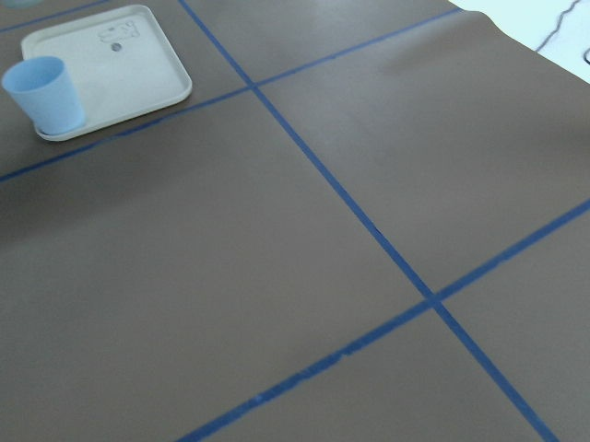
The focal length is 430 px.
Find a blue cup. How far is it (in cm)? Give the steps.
Pixel: (38, 83)
Edges: (27, 60), (58, 134)
Apparent span = √((58 − 27)² + (134 − 60)²) = 80 px
Actual span ≈ 9.9 cm
Distance = focal length × actual span / apparent span = 430 × 9.9 / 80 = 53.2 cm
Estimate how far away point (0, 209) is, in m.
0.506
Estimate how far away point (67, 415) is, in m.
0.360
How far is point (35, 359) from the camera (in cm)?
39.1
